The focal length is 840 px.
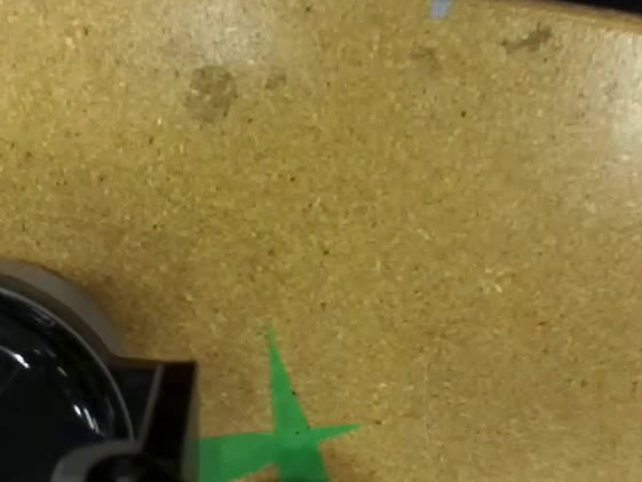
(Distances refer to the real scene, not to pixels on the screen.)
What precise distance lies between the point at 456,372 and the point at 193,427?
0.23 meters

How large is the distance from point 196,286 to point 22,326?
0.273 ft

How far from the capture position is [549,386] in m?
0.35

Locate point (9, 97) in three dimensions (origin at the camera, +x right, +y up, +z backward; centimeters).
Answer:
(-11.4, 5.2, -30.5)

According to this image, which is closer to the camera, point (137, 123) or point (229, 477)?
point (137, 123)

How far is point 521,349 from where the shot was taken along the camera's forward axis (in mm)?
349

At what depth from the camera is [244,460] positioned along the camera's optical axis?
13.46 inches

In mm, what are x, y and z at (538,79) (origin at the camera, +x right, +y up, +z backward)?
(83, 61, -331)

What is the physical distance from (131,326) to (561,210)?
0.18m

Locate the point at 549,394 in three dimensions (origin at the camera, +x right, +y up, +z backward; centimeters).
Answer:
(9.5, -6.4, -35.4)

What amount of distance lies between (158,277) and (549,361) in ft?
0.54

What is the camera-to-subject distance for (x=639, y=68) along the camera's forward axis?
33.6cm

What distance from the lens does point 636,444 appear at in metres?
0.36

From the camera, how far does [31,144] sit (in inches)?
12.18

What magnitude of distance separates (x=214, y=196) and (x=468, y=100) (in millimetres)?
104

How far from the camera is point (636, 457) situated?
363 mm

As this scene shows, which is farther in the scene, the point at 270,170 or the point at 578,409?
the point at 578,409

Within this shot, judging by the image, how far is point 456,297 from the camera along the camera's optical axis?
13.44 inches

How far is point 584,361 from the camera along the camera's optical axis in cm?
35.3

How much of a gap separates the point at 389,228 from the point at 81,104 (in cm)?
12.6
